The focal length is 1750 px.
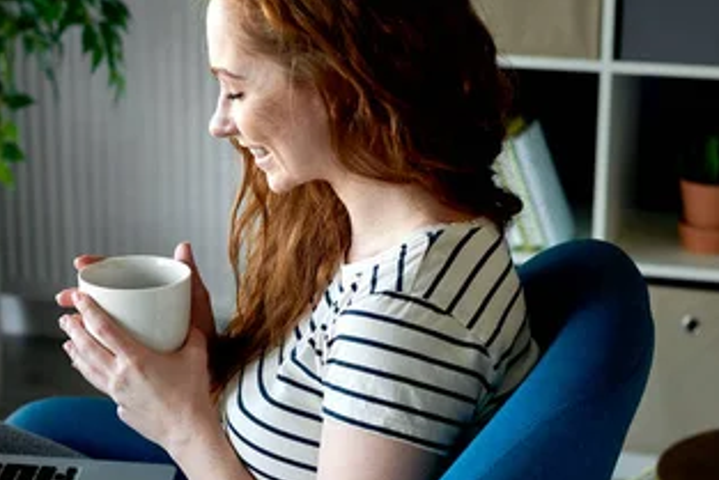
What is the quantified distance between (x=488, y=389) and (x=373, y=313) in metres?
0.12

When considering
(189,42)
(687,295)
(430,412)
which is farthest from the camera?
(189,42)

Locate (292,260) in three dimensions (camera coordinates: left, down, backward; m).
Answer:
(0.07, 0.02, -1.71)

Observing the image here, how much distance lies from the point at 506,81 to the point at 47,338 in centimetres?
253

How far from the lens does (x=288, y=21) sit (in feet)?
4.80

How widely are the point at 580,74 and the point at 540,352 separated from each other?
6.22 feet

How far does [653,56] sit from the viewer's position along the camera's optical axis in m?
3.02

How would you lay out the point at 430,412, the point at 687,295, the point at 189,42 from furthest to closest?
the point at 189,42
the point at 687,295
the point at 430,412

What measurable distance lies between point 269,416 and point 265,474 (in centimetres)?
5

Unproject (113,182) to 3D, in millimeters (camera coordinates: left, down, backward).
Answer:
(532, -124, -3783)

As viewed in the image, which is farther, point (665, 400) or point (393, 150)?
point (665, 400)

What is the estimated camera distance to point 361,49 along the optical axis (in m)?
1.46

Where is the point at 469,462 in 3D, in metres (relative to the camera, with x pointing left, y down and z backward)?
(-0.08, 0.17, -1.34)

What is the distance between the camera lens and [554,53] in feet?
10.0

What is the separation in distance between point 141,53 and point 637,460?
1.34 metres

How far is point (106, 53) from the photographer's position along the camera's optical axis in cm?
329

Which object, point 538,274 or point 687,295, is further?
point 687,295

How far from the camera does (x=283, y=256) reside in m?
1.72

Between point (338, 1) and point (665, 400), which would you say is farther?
point (665, 400)

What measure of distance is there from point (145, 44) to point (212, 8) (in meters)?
2.16

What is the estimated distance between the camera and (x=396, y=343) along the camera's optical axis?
4.65ft

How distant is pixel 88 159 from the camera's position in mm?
3778

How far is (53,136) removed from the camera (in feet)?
12.4
